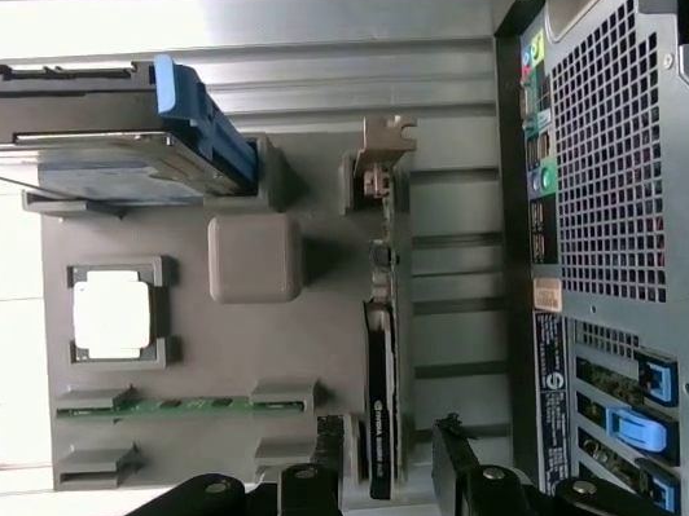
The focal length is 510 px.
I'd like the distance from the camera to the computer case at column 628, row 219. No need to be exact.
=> 19 cm.
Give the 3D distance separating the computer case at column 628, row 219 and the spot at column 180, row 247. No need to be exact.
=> 24 cm.
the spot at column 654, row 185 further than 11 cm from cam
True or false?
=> True.
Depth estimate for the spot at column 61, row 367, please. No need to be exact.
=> 30 cm.
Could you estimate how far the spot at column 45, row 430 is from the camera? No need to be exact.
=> 31 cm.
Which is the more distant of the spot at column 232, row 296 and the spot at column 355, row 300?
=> The spot at column 355, row 300.
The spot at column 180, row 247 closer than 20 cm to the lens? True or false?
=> False.
